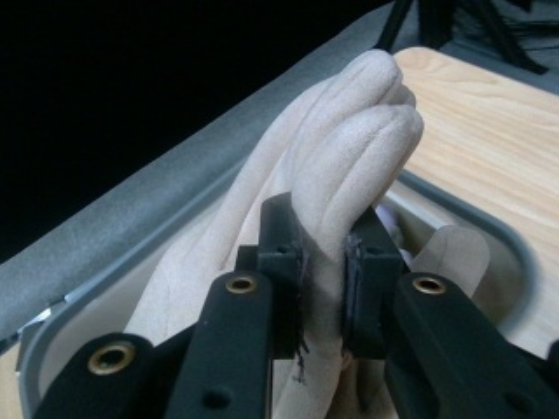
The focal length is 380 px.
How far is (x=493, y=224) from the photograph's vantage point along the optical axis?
0.193 m

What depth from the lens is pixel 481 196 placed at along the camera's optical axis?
0.300 metres

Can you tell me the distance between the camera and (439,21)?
1277 mm

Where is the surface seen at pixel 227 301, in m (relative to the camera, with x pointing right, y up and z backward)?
(-0.009, -0.017, -0.070)

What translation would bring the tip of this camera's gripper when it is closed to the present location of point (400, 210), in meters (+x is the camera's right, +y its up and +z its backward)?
(0.076, 0.008, -0.148)

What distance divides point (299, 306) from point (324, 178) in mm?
31

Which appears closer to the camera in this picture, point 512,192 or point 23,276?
point 512,192

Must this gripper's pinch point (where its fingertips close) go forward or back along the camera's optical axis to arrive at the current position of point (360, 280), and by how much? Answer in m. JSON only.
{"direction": "back", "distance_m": 0.033}

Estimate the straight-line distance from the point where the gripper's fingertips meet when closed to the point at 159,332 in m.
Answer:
0.070

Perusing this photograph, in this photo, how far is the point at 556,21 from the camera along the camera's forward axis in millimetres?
1243

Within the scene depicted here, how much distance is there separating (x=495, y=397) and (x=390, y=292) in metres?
0.031

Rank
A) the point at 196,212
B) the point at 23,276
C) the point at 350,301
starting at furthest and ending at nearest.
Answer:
1. the point at 23,276
2. the point at 196,212
3. the point at 350,301

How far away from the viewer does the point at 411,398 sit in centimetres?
6.4

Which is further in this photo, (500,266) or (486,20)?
(486,20)

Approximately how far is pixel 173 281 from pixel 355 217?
8.9 cm

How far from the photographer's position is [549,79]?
114.4cm

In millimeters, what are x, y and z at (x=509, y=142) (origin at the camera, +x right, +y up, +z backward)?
(194, 57, -321)

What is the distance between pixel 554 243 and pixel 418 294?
254 mm

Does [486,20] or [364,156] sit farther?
[486,20]

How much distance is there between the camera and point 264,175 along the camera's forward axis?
15.4 centimetres

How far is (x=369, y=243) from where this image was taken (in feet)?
0.272

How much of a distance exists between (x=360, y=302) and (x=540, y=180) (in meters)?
0.284

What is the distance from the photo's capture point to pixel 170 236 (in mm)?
272

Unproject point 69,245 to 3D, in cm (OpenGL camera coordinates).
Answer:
(-74.3, -12.6, -132.2)

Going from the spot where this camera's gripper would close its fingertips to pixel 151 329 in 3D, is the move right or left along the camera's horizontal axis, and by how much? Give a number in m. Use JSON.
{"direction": "left", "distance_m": 0.057}

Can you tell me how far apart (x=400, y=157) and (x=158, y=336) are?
0.346 feet

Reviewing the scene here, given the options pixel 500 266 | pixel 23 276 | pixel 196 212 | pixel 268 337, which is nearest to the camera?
pixel 268 337
